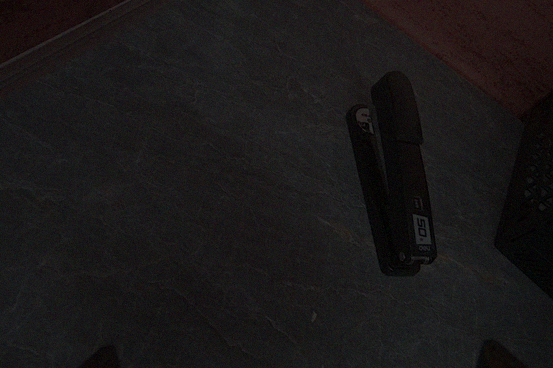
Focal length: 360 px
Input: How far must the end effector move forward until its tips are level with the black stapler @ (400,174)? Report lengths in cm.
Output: 16.8
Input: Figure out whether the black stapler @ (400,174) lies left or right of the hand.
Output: right
